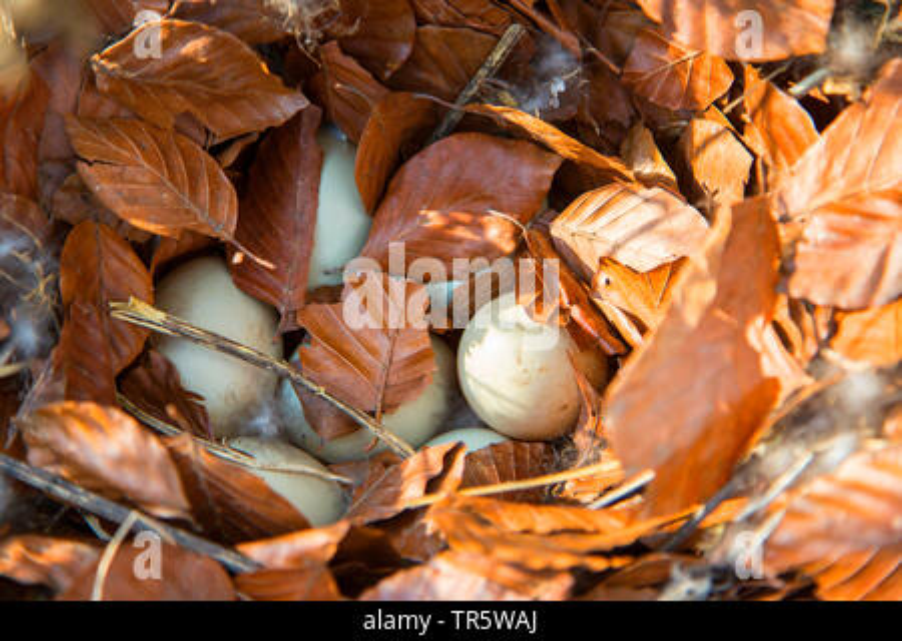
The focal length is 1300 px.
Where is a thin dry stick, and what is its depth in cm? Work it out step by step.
Position in the image: (247, 355)
Edges: (111, 303), (411, 447)
Apparent span = sqrt((411 - 111)^2 + (447 - 303)^2) = 333 px
Real span ≈ 10.7 cm
Distance from the camera = focal length * real span / apparent span = 1300 * 10.7 / 333 = 41.8 cm
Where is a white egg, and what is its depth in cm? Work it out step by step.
Position in the image: (229, 321)
Edges: (195, 259), (243, 421)
Apparent span = sqrt((243 - 195)^2 + (421 - 259)^2) = 169 px
Real span ≈ 5.7 cm
Distance from the camera = focal length * real span / apparent span = 1300 * 5.7 / 169 = 43.8 cm
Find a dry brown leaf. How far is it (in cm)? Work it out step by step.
Position in the image: (702, 365)
Edges: (654, 513), (758, 201)
Apparent span = sqrt((758 - 654)^2 + (513 - 201)^2) = 329 px
Real span ≈ 8.9 cm
Distance from the camera = focal length * real span / apparent span = 1300 * 8.9 / 329 = 35.2 cm
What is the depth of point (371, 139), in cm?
43.9
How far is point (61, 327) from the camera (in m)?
0.409
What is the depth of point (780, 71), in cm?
43.1
